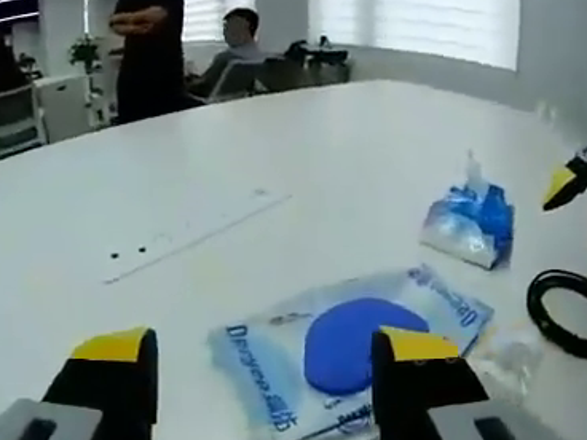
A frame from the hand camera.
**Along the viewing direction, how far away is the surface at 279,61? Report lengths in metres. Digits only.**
2.325

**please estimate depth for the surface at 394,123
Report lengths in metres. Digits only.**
0.884

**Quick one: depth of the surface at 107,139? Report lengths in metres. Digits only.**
0.708

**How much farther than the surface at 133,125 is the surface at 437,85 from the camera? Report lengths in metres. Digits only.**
1.290

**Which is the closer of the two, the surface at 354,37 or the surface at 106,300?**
surface at 106,300

